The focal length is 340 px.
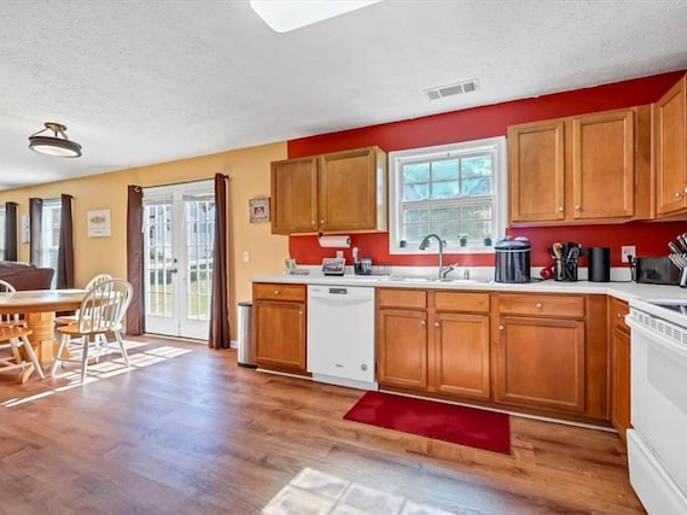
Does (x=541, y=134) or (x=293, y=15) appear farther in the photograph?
(x=541, y=134)

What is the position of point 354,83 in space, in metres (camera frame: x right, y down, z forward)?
(0.08, -1.33, 2.61)

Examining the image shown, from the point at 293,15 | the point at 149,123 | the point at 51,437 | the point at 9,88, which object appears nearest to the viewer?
the point at 293,15

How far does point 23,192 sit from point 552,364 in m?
8.81

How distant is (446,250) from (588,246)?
42.8 inches

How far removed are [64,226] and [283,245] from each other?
4.30m

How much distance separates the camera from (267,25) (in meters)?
1.95

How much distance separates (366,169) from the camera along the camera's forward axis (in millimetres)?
3134

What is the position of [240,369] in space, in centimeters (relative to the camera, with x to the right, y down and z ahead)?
(-103, 112, 346)

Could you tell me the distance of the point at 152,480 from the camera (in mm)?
1755

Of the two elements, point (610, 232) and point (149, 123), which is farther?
point (149, 123)

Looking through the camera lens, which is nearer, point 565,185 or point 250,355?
point 565,185

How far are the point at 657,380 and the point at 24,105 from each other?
15.4 feet

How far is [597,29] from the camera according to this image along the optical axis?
6.36 feet

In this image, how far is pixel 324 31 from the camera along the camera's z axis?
6.55ft

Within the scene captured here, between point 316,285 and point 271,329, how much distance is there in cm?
68

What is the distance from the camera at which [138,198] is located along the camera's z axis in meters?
4.93

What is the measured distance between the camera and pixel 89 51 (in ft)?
7.21

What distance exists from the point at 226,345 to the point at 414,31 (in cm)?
379

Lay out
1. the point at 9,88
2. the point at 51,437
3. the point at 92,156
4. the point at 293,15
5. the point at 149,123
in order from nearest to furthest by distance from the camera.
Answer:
the point at 293,15, the point at 51,437, the point at 9,88, the point at 149,123, the point at 92,156

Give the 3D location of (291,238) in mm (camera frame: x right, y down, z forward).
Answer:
(-594, -223, 3947)

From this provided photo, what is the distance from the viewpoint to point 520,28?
1944mm

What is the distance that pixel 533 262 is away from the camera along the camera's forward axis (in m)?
2.80
